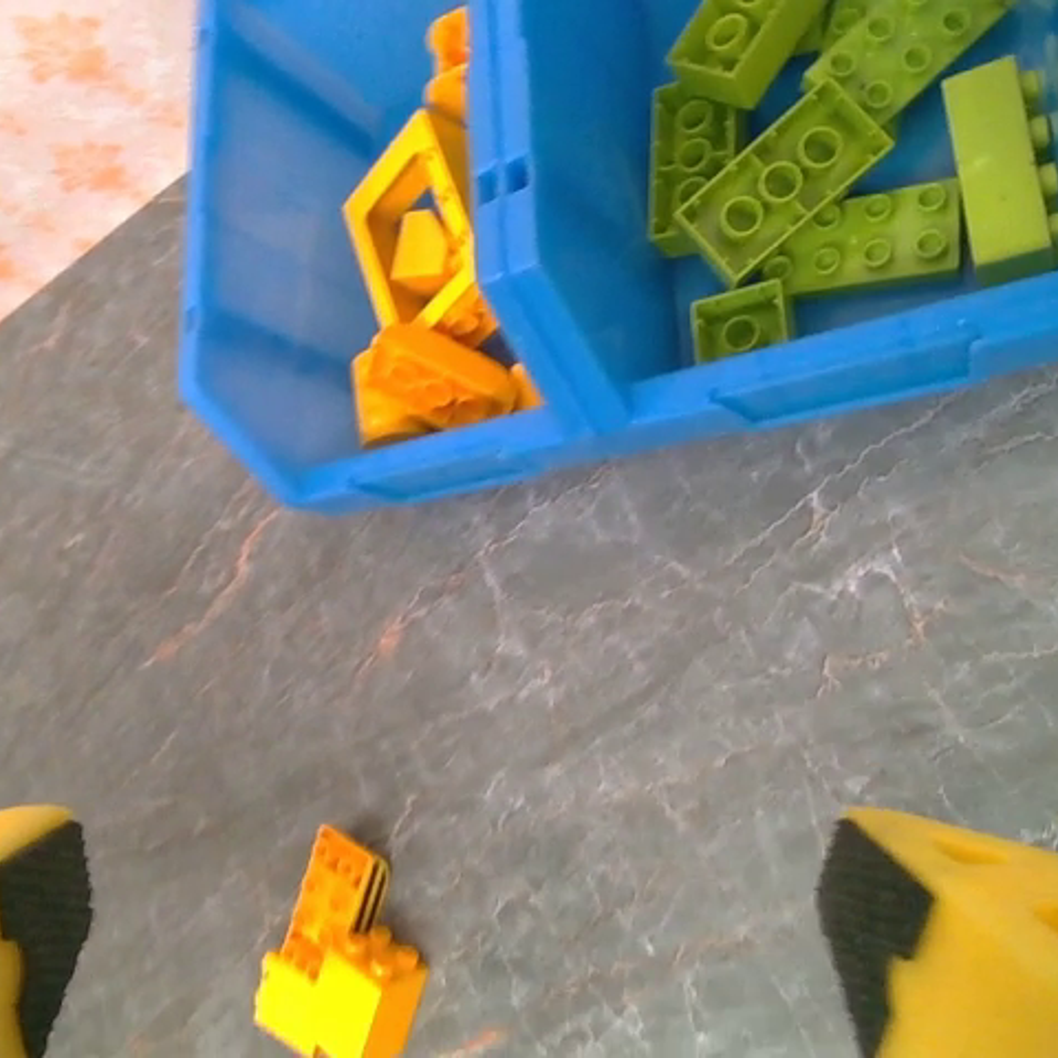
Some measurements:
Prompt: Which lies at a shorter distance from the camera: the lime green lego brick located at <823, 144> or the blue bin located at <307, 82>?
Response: Pretty sure it's the lime green lego brick.

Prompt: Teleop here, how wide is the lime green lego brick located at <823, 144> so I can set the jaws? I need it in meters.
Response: The lime green lego brick located at <823, 144>: about 0.032m.

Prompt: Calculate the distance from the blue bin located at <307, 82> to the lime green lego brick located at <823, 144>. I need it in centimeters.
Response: Straight line: 24.7cm.

